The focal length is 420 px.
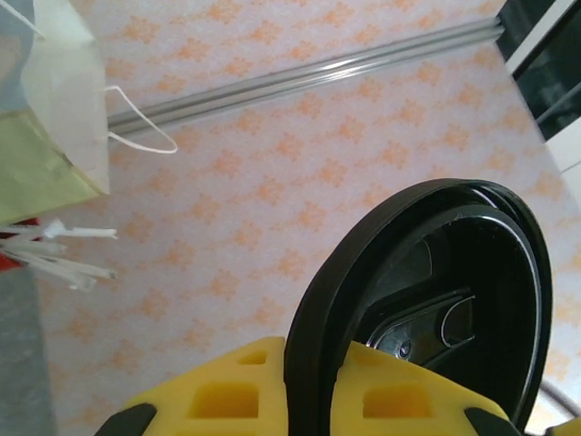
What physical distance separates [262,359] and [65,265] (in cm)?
45.9

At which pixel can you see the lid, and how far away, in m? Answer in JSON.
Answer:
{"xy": [435, 300], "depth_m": 0.112}

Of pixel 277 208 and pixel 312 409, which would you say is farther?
pixel 277 208

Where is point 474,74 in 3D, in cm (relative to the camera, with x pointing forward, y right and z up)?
(80.9, 36.7, 28.6)

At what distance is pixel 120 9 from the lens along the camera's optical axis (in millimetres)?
554

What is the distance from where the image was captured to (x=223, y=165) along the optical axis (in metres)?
0.785

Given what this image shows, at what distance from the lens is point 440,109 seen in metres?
0.797

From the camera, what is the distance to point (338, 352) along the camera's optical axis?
71 millimetres

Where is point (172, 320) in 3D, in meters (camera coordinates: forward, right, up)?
(0.723, -0.201, -0.174)

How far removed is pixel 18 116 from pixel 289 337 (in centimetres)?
25.9

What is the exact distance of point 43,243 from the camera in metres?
0.412

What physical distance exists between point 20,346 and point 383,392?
2.247ft

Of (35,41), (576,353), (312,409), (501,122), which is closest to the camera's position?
(312,409)

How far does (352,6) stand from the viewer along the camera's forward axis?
26.29 inches

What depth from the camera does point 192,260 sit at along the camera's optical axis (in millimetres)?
747

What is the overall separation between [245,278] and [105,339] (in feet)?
0.838

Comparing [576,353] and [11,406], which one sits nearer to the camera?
[11,406]

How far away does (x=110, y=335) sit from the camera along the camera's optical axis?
72.0 centimetres
